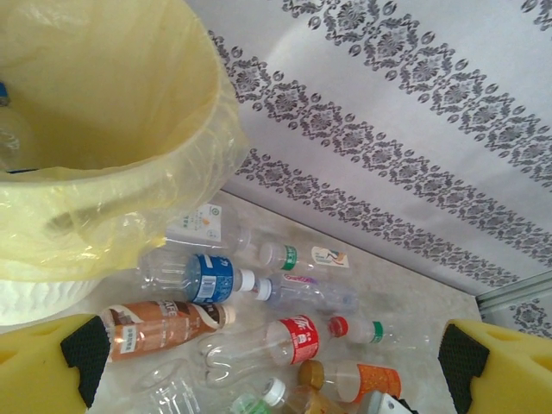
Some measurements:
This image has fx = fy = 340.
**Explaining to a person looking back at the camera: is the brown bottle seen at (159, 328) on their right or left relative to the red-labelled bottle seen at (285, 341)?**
Right.

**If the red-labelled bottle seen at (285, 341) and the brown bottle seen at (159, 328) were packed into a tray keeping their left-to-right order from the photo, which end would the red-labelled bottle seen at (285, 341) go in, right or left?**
Right.

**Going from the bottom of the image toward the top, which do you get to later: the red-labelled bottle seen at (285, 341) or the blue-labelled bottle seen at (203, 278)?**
The blue-labelled bottle.

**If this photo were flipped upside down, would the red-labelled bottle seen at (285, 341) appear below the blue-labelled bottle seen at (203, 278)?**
No.

